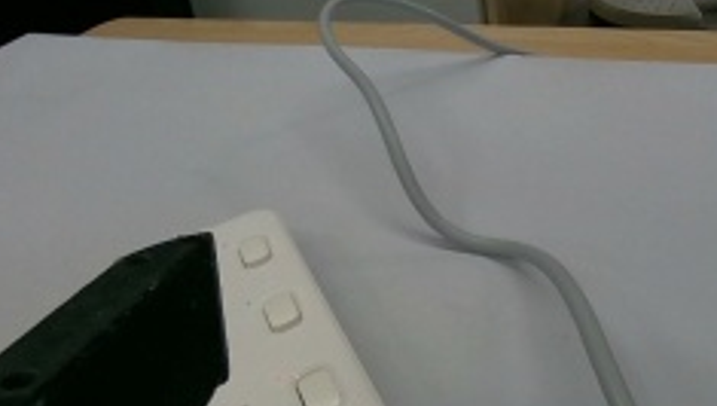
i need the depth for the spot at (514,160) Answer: Around 13 inches
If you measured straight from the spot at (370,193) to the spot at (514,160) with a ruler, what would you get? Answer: Around 3 inches
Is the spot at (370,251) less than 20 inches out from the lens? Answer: Yes
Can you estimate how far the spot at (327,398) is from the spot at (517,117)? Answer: Around 9 inches
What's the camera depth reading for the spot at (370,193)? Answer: Around 14 inches
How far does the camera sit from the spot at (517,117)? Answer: Around 15 inches
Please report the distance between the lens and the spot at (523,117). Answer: Around 15 inches
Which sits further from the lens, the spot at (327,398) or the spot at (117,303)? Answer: The spot at (327,398)
